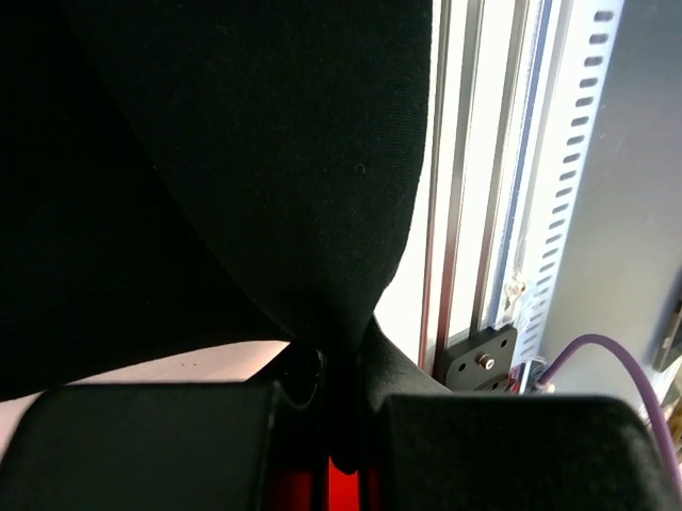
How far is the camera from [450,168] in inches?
8.10

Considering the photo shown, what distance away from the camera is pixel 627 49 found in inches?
9.56

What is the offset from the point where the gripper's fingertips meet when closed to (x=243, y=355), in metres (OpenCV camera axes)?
(-0.043, 0.024, 0.031)

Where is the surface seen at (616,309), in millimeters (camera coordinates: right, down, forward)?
(263, 51, 404)

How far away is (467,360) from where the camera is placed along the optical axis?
270 millimetres

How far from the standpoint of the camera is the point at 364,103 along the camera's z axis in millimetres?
108

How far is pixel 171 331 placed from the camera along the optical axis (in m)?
0.153

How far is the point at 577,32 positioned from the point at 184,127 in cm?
21.0

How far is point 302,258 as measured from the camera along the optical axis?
108mm

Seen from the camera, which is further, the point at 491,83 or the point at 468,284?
the point at 468,284

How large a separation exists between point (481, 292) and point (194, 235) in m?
0.184

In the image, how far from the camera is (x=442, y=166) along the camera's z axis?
0.664 ft

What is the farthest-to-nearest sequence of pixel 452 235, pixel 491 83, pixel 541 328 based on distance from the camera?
pixel 541 328 > pixel 452 235 > pixel 491 83

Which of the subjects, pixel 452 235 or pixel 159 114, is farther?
pixel 452 235

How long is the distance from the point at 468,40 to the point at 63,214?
17.0cm

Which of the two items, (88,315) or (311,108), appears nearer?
(311,108)

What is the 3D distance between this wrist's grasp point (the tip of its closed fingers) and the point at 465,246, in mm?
113

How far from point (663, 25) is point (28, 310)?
357 mm

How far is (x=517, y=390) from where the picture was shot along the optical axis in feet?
1.111

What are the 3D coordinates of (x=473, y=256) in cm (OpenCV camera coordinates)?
(7.4, -0.1, 24.4)

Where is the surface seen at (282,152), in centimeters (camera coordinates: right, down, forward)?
(-1.6, -2.6, 10.5)

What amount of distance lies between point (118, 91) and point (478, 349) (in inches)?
9.58

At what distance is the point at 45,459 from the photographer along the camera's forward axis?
0.031 meters

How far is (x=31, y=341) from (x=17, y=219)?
0.133 ft

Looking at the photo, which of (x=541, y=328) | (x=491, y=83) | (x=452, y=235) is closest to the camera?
(x=491, y=83)

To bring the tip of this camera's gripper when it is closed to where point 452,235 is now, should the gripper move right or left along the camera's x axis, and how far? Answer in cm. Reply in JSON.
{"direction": "right", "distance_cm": 5.9}

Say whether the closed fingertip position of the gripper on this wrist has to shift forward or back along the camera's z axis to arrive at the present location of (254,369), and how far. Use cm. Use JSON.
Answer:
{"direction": "forward", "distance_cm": 3.7}
